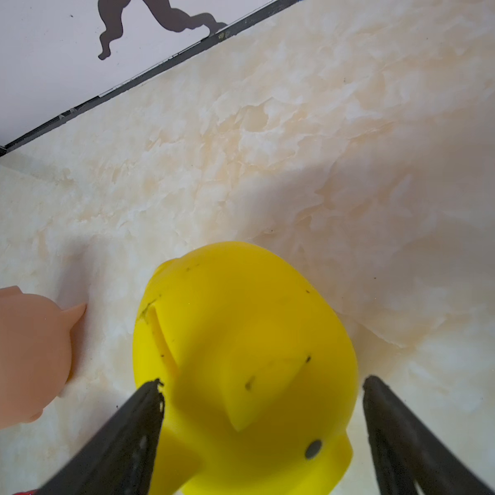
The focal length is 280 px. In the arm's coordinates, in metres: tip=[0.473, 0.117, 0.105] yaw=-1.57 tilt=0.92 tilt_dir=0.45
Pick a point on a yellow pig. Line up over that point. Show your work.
Yellow pig: pixel (239, 308)
Spot straight below the gripper: (262, 396)
Error right in the picture ≈ -0.002 m
Error up in the picture ≈ 0.026 m
Picture right, in the arm's axes = (cos(yaw), sin(yaw)) = (cos(-1.57), sin(-1.57)) = (0.001, -1.000)
Picture up, in the arm's axes = (-sin(yaw), cos(yaw)) = (1.000, 0.001)
Move = error right × picture right + error up × picture up = -0.002 × (0.001, -1.000) + 0.026 × (1.000, 0.001) = (0.026, 0.002) m
New position = tip + move = (0.473, 0.117) + (0.026, 0.002) = (0.499, 0.119) m
Length of the move = √(0.026² + 0.002²) = 0.026 m
Lined up before the move (within 0.02 m)? 0.026 ≥ 0.02, so no
